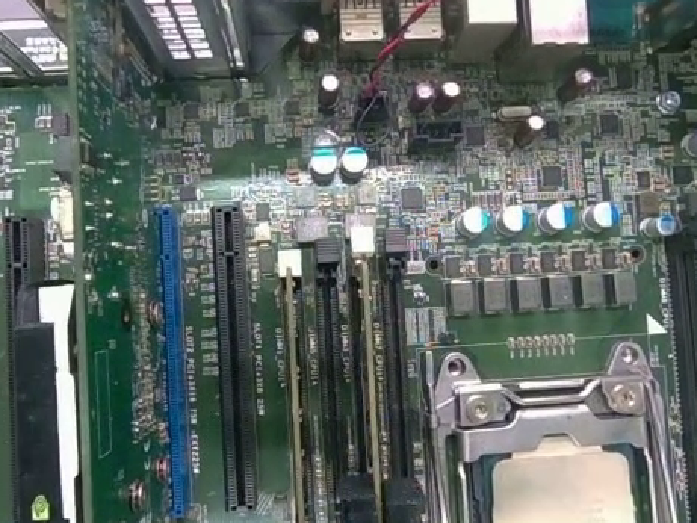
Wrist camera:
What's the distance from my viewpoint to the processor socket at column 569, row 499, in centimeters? 17.9
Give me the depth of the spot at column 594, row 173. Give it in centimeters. 19.6
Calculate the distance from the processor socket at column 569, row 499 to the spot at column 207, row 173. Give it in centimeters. 14.9
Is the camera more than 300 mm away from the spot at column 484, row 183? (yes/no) no
